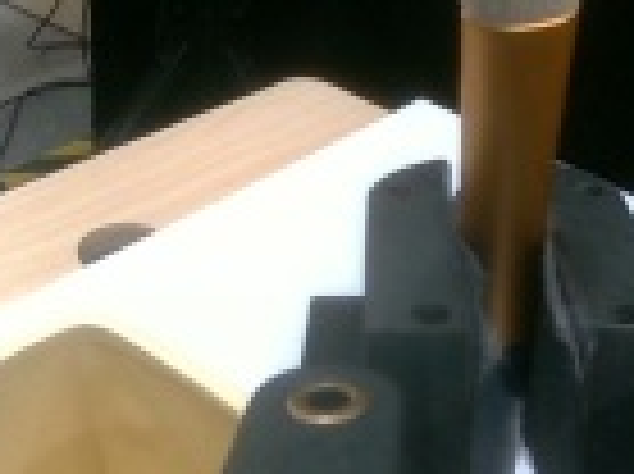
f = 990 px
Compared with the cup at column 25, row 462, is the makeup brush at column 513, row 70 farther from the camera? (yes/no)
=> no
